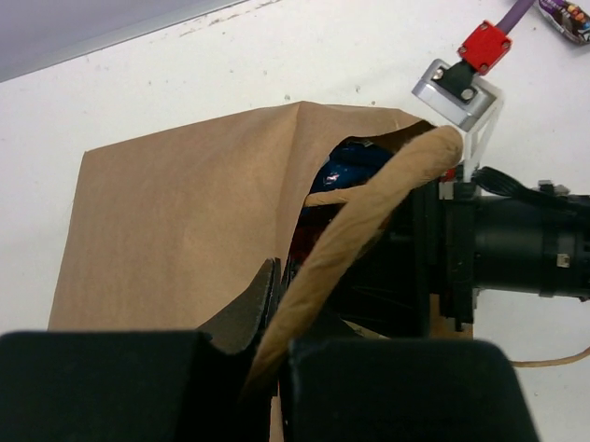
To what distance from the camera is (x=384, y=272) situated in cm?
21.6

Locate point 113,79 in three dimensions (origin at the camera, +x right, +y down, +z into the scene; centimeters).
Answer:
(-23.6, -18.4, 47.4)

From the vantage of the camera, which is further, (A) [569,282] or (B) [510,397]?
(A) [569,282]

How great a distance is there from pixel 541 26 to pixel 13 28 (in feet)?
2.255

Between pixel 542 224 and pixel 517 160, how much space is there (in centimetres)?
29.9

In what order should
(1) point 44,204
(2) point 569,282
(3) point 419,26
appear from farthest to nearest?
(3) point 419,26, (1) point 44,204, (2) point 569,282

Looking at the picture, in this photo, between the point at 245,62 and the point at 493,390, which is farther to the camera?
the point at 245,62

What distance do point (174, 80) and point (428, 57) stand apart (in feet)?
1.090

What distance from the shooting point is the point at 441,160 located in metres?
0.078

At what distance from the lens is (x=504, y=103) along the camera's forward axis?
456mm

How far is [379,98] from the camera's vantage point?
18.11 inches

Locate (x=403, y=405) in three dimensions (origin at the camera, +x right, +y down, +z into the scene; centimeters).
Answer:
(1.0, 1.6, 3.2)

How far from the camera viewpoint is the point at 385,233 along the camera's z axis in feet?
0.686

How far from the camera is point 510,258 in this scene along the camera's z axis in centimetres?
19.0

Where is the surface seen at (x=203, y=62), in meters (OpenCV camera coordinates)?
(-0.119, -0.207, 0.477)

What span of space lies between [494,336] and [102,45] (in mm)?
608

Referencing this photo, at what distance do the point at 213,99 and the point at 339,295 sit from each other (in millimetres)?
336

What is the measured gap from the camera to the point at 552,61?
46.8cm

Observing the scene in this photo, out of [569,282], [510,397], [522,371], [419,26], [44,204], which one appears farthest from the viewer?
[419,26]

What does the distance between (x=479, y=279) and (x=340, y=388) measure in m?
0.198

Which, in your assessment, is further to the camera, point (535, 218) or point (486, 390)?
point (535, 218)

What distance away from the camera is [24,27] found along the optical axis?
0.467m

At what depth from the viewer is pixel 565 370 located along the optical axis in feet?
1.241
